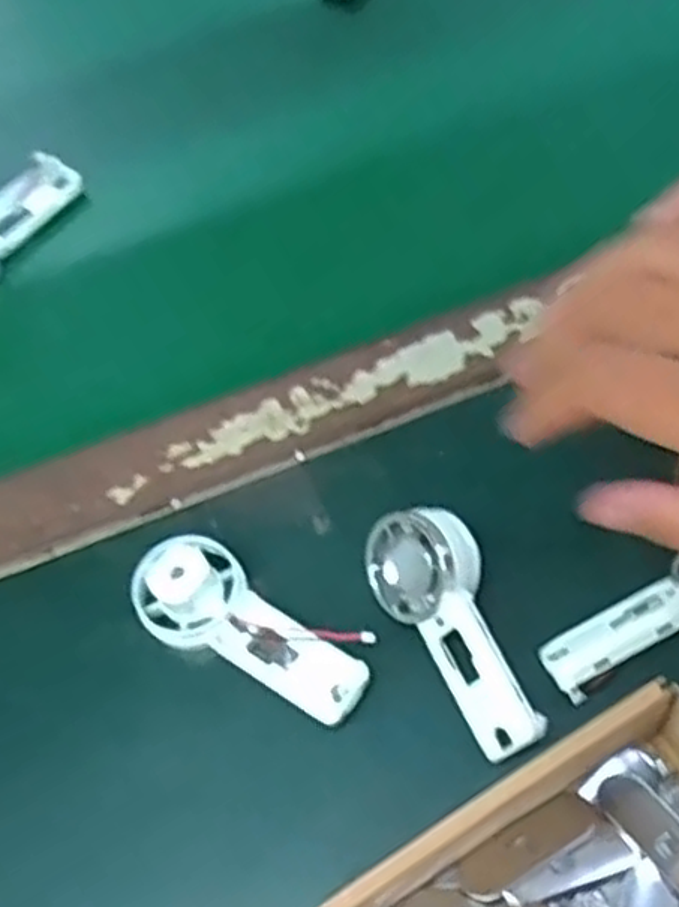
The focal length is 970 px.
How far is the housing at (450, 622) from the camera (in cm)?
34.2
